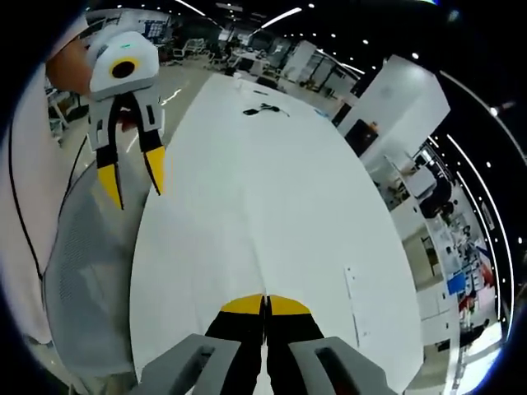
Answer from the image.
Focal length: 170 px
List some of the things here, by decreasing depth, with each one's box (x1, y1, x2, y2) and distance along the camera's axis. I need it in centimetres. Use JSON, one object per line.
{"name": "black office chair", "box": [256, 77, 278, 90], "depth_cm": 374.9}
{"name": "black office chair", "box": [237, 58, 254, 72], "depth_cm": 365.7}
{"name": "white cabinet", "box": [391, 197, 425, 241], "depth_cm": 166.5}
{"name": "black cable", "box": [243, 103, 290, 117], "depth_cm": 81.6}

